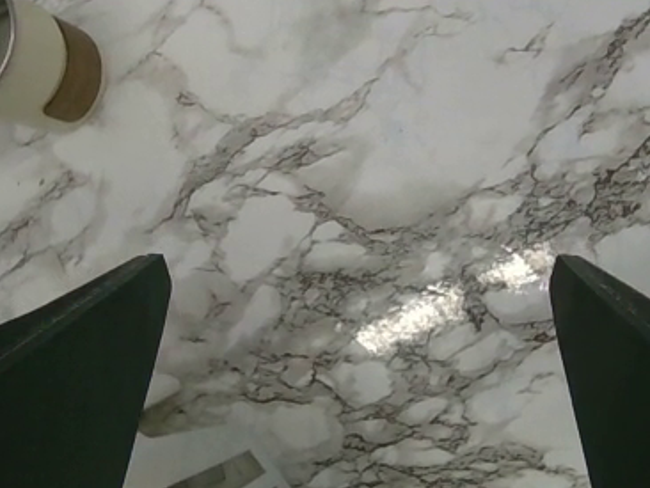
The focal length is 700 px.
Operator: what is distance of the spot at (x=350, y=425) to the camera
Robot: It's 368 mm away.
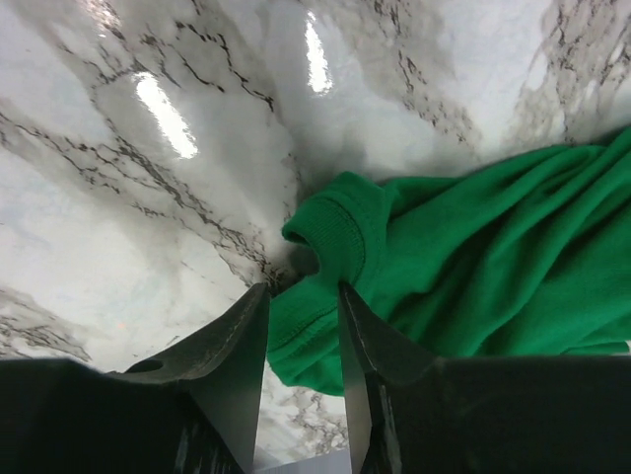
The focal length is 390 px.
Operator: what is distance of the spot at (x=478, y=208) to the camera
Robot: It's 150 mm away.
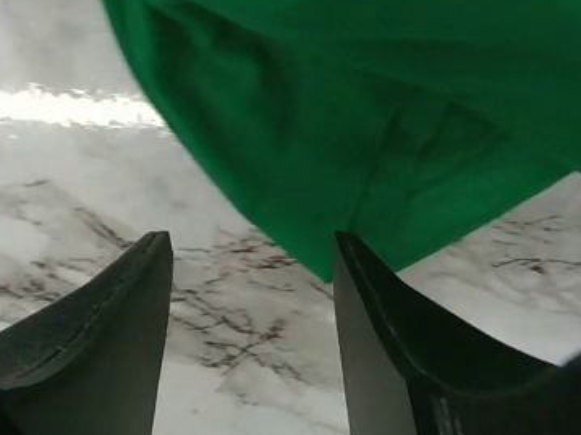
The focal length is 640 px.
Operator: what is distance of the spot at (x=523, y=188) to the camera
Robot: It's 171 mm away.
